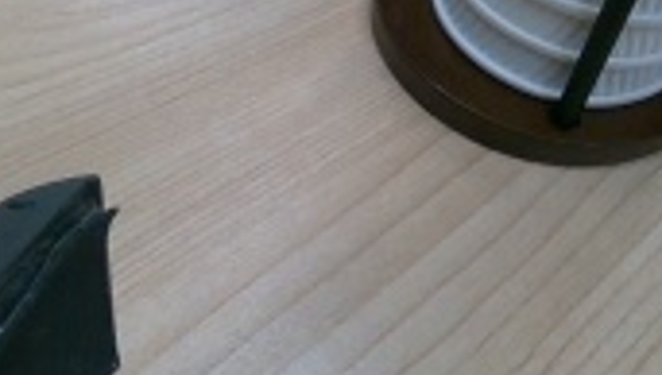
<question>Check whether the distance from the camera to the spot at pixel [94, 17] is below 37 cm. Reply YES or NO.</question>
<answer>YES</answer>
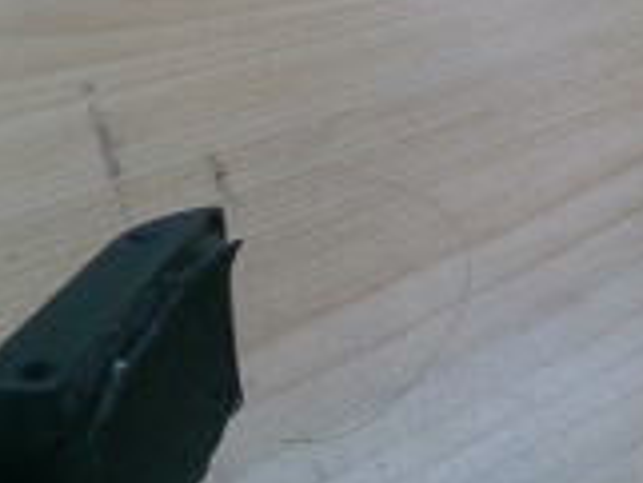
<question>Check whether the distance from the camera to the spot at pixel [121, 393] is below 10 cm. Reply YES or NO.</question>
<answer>YES</answer>
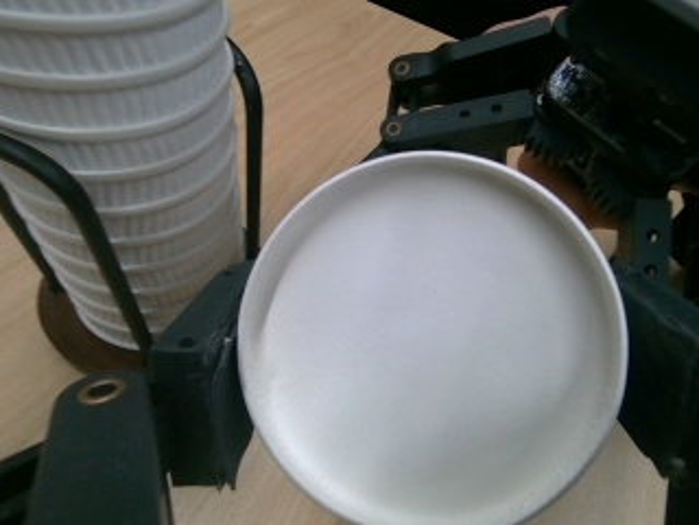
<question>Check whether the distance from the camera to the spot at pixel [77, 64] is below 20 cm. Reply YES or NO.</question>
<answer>YES</answer>
